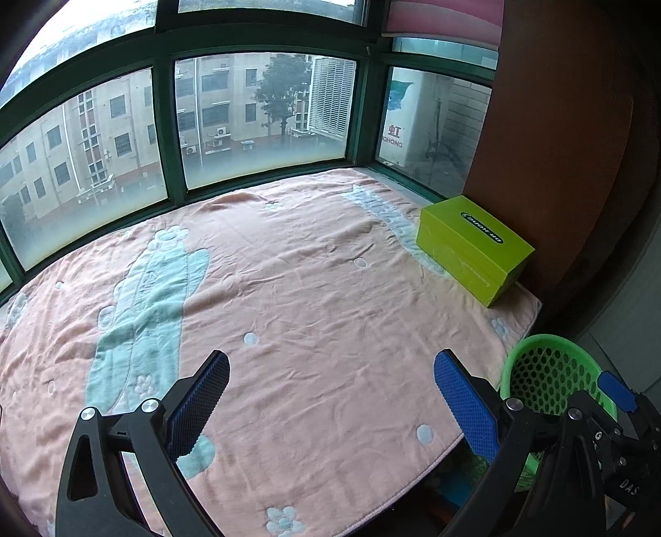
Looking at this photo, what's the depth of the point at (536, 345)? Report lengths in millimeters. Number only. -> 313
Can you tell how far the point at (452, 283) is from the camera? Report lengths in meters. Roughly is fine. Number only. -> 0.43
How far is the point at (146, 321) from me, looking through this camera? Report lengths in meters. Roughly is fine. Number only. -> 0.31
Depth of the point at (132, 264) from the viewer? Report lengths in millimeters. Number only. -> 403
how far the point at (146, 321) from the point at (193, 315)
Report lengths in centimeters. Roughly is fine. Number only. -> 8
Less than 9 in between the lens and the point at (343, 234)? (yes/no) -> No
